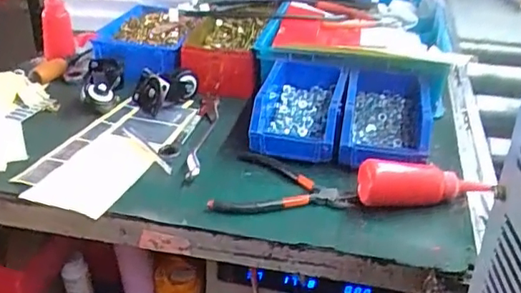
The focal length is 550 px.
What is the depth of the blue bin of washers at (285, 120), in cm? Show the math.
Edge pixels: (305, 62), (287, 159)
Physical size ~ 12.5 cm
Size in the image = sqrt((305 - 287)**2 + (159 - 62)**2) = 99 px
Distance = focal length * physical size / size in the image = 550 * 12.5 / 99 = 69.4 cm
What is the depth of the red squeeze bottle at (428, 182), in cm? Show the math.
Edge pixels: (356, 187), (499, 188)
Physical size ~ 15.2 cm
Size in the image = sqrt((499 - 356)**2 + (188 - 187)**2) = 143 px
Distance = focal length * physical size / size in the image = 550 * 15.2 / 143 = 58.5 cm
